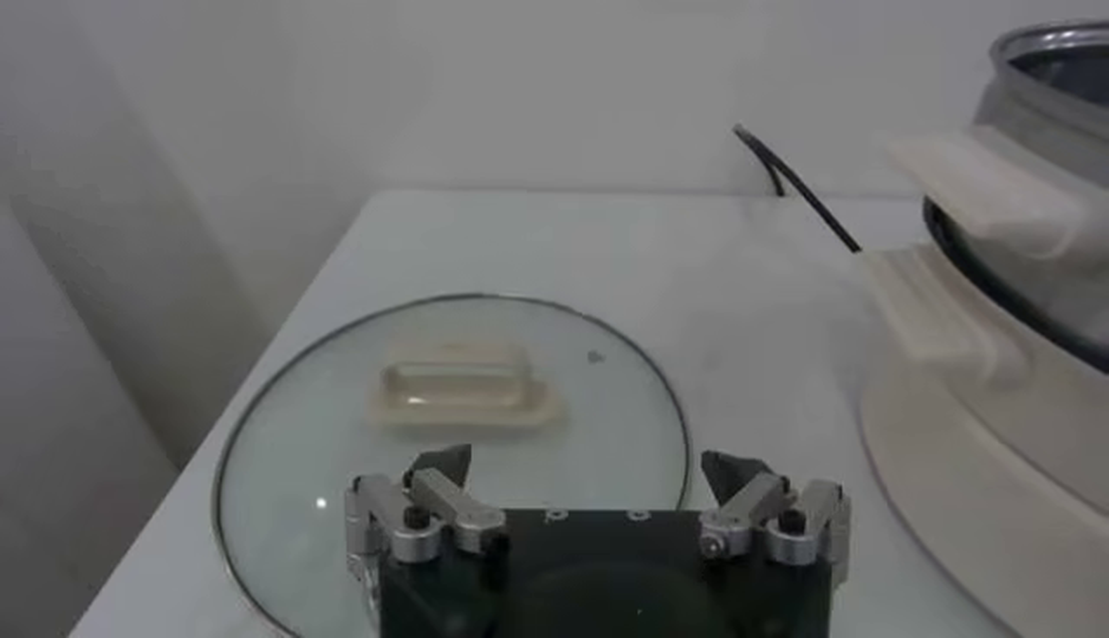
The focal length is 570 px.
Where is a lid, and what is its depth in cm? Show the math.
Position in the image: (541, 389)
Endpoints: (217, 538), (647, 358)
Apparent size = sqrt((647 - 217)**2 + (538 - 358)**2) = 466 px
Real size ~ 27.4 cm
Depth = focal length * real size / apparent size = 570 * 27.4 / 466 = 33.5 cm
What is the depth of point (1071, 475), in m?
0.213
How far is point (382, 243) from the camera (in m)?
0.527
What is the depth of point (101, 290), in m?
0.700
